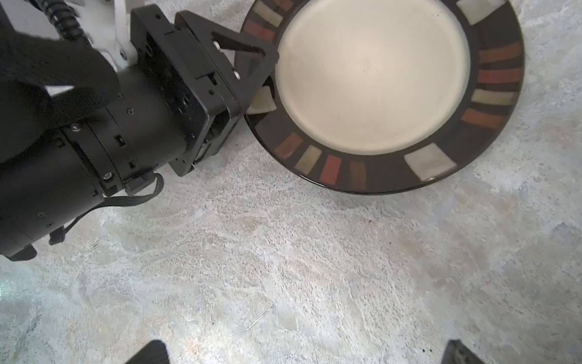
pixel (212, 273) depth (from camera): 228mm
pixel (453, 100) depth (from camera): 219mm
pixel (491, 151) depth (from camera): 221mm
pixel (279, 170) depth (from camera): 243mm
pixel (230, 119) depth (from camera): 176mm
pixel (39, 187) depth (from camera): 135mm
